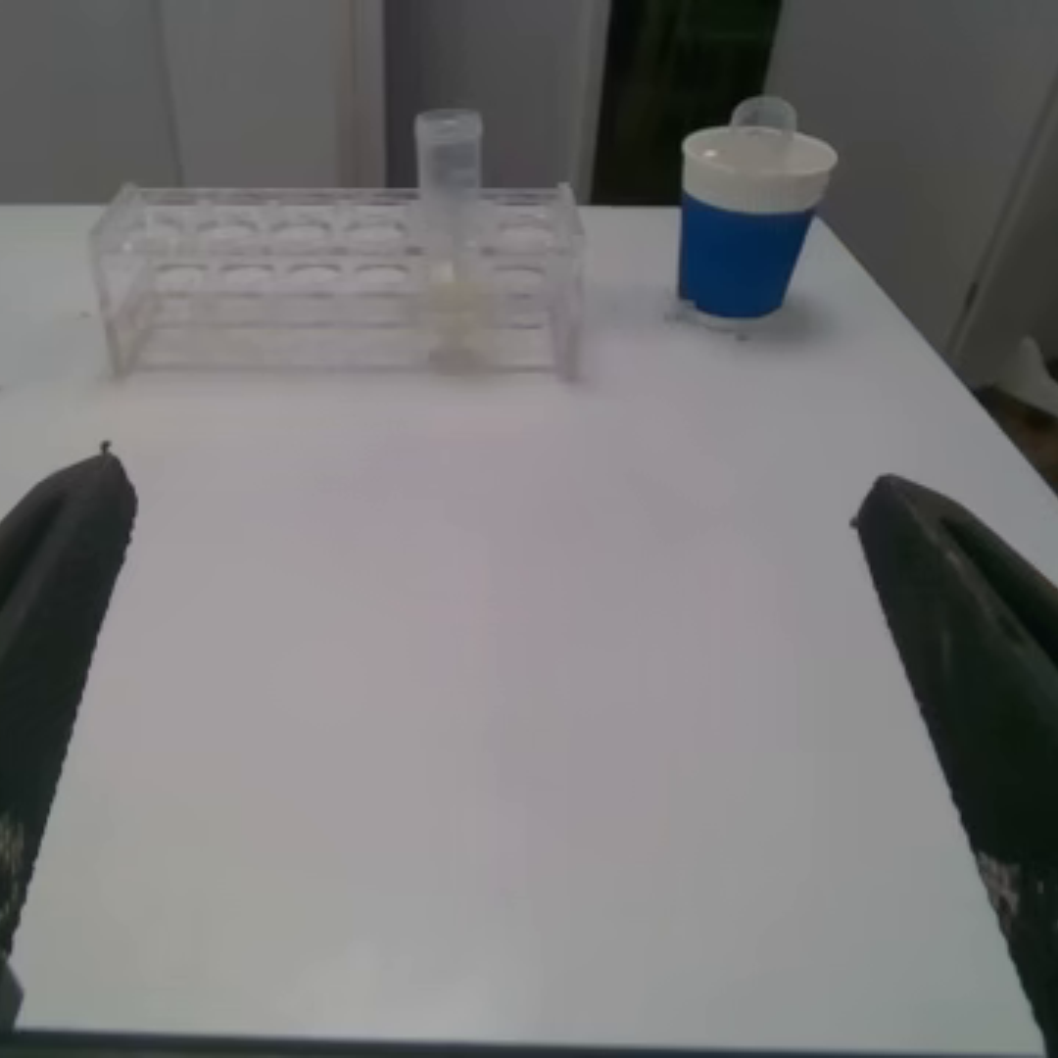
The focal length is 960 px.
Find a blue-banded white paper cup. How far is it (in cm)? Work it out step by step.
Pixel: (759, 166)
Edges: (755, 316), (761, 99)
Span in pixels = √((761 − 755)² + (316 − 99)²) = 217 px
True span ≈ 11.3 cm
Depth = focal length × true span / span in pixels = 960 × 11.3 / 217 = 50.0 cm
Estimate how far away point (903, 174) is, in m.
1.482
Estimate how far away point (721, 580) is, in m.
0.369
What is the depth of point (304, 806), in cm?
29.3
